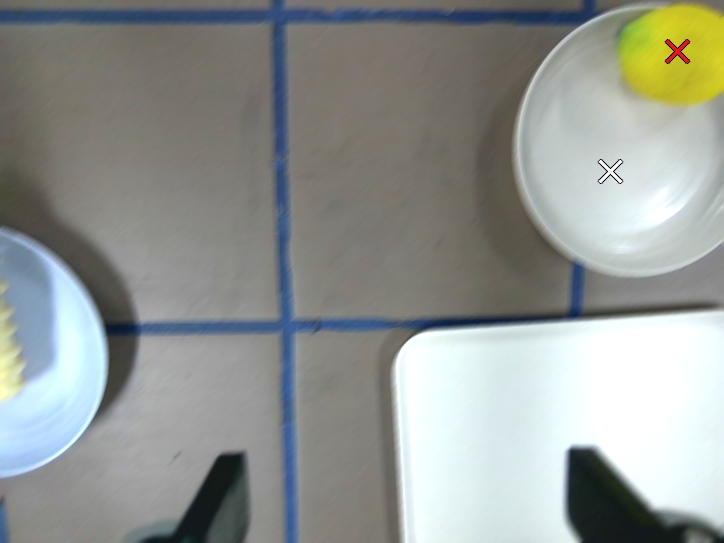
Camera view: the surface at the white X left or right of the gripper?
right

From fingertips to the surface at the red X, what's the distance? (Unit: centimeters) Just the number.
34.5

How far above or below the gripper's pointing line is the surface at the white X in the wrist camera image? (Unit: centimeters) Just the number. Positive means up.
10.8

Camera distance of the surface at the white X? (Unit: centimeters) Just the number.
41.9

